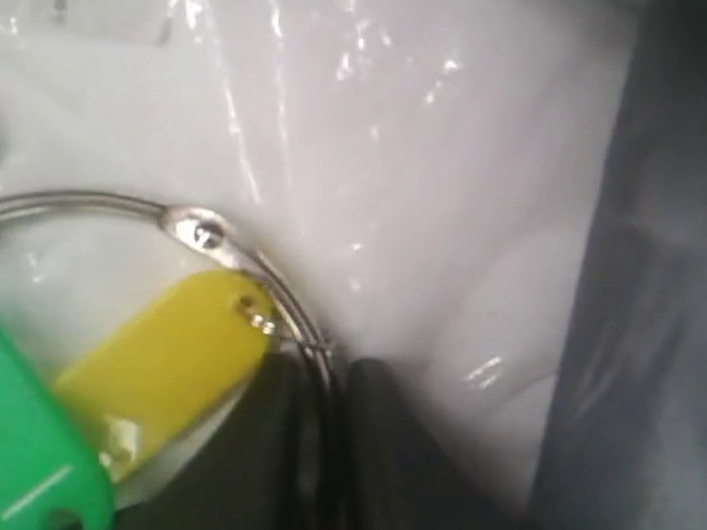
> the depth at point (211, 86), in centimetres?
10.5
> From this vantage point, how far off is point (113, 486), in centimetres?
10.2
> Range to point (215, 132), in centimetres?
10.7
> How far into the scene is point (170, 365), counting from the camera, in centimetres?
10.2
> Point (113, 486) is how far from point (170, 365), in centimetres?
1.9
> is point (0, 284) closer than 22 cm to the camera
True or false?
true
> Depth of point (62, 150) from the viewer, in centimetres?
10.6
